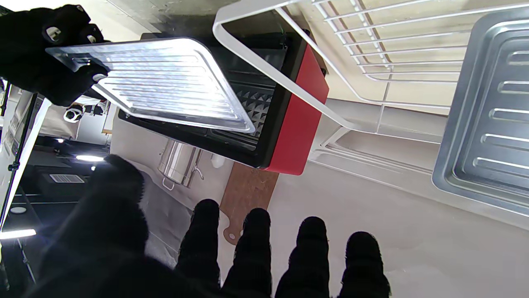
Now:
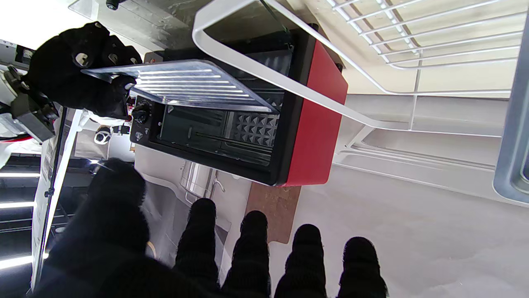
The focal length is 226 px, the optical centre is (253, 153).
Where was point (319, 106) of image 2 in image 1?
[304, 103]
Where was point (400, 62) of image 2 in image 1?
[374, 74]
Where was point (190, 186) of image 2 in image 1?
[168, 171]
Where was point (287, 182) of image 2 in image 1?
[269, 167]
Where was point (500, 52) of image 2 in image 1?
[452, 75]
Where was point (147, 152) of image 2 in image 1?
[127, 134]
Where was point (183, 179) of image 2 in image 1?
[161, 165]
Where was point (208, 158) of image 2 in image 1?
[197, 140]
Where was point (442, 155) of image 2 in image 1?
[401, 159]
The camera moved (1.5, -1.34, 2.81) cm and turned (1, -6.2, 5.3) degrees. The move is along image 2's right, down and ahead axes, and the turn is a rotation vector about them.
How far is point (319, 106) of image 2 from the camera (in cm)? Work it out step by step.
Match in image 1: (304, 103)
Lens distortion: small
Without the rotation = (304, 103) rotated by (-1, 6.2, -5.3) degrees = (325, 100)
Disparity in x = 325 − 319 = 6 px, too small to triangulate
Depth ≈ 27.6 cm
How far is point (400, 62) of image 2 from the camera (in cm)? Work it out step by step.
Match in image 1: (374, 74)
Lens distortion: small
Without the rotation = (374, 74) rotated by (-1, 6.2, -5.3) degrees = (398, 61)
Disparity in x = 398 − 400 = -2 px, too small to triangulate
Depth ≈ 28.6 cm
